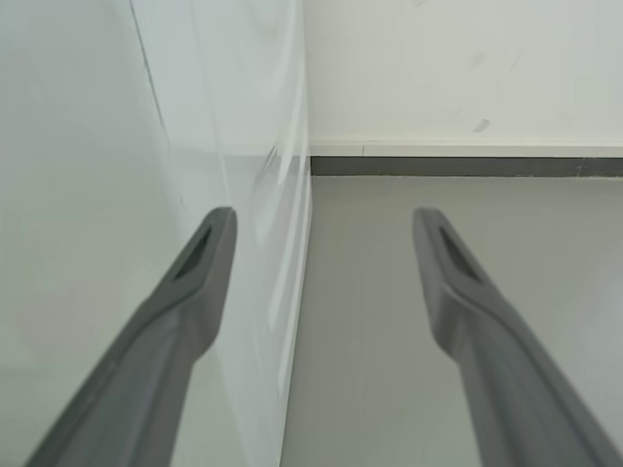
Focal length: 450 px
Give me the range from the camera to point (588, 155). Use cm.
78.9
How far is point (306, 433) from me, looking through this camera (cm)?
50.6
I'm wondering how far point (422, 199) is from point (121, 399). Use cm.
78.0
